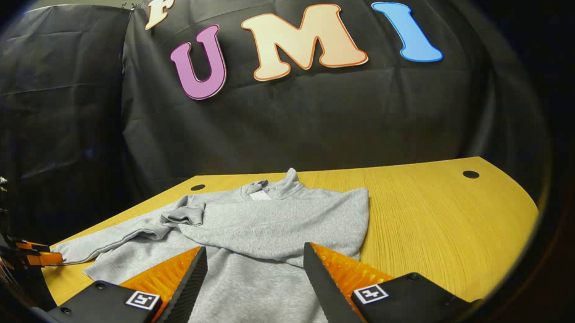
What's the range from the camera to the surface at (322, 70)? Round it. Roughly 21 in from the viewpoint.
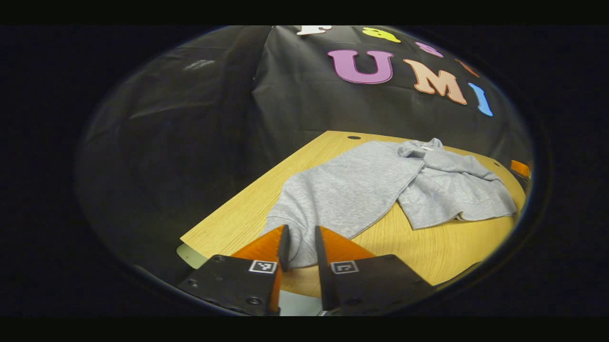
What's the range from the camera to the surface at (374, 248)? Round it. Roughly 5 in from the viewpoint.
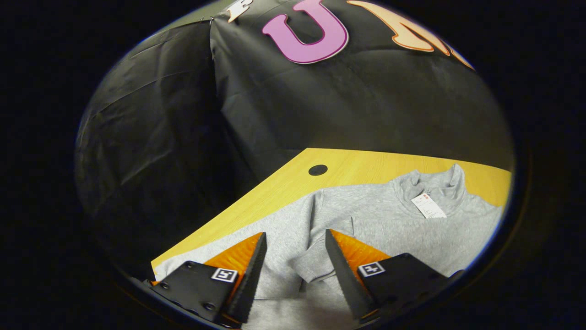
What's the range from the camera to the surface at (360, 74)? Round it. Roughly 11 in from the viewpoint.
